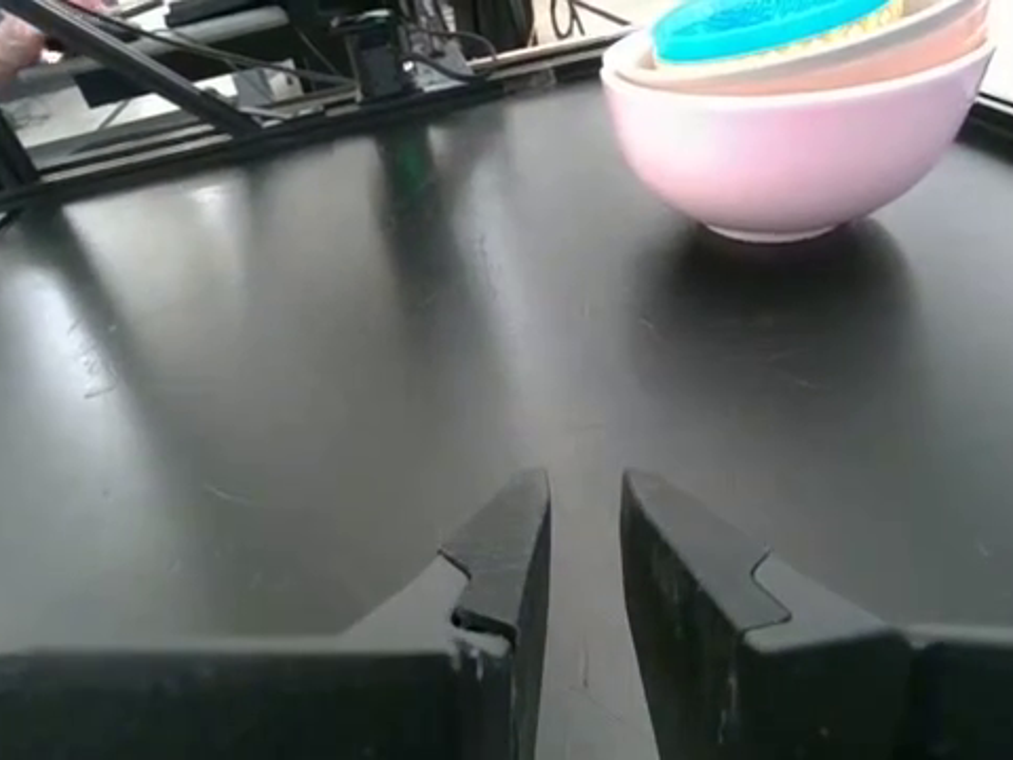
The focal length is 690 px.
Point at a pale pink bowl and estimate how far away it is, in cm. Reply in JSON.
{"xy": [779, 165], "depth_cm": 30.4}
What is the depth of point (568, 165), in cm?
51.7
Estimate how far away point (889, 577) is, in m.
0.213
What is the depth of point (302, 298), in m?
0.424
